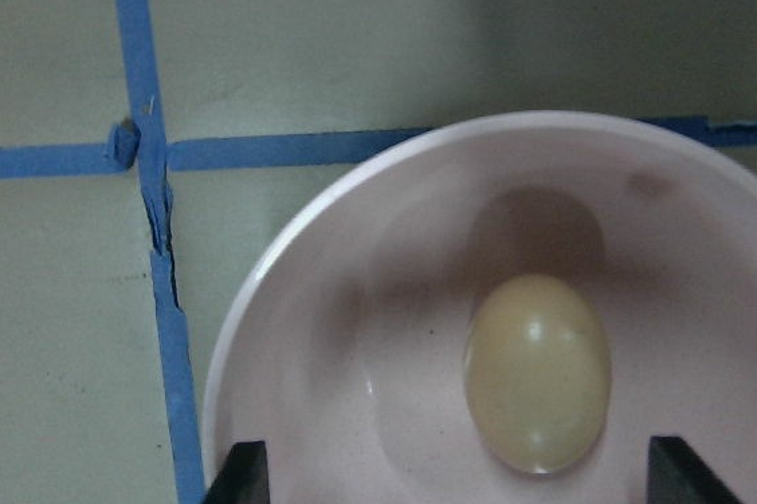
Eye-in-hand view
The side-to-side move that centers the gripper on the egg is 2.4 cm to the right.
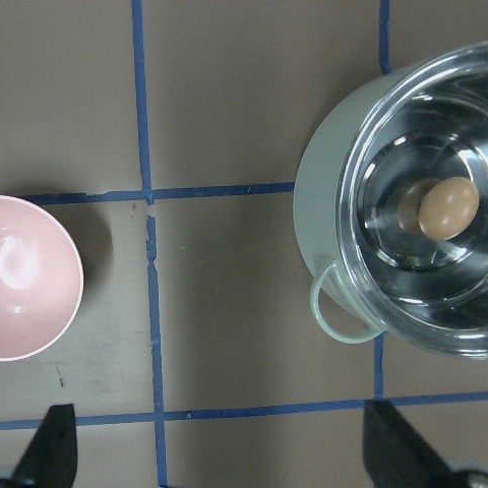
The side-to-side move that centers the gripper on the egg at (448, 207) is 22.3 cm to the right.
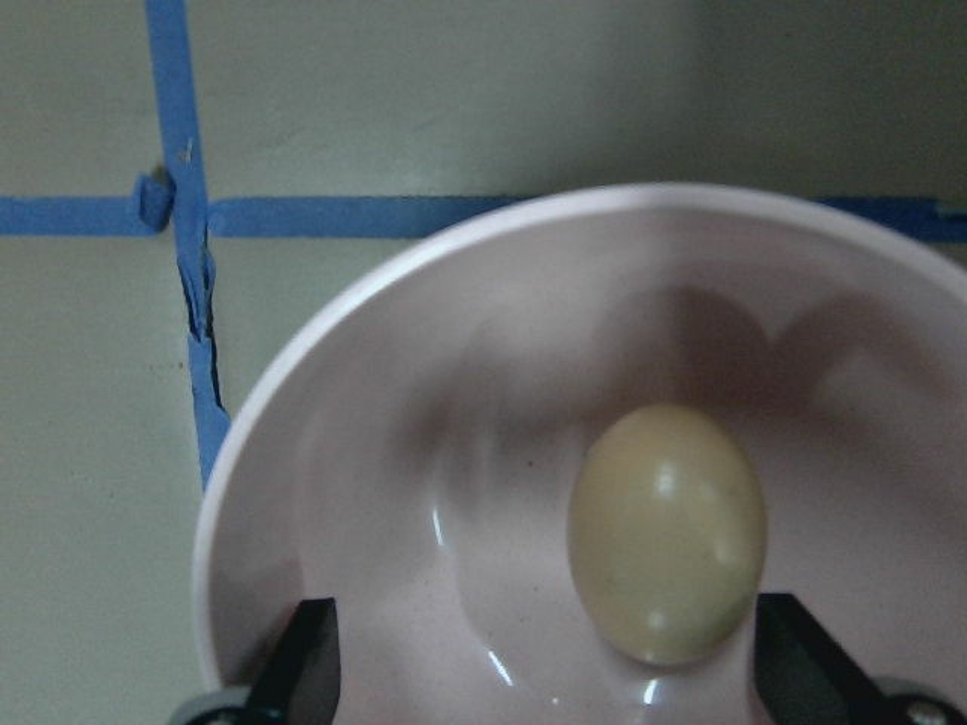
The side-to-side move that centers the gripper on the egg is 2.4 cm to the right.
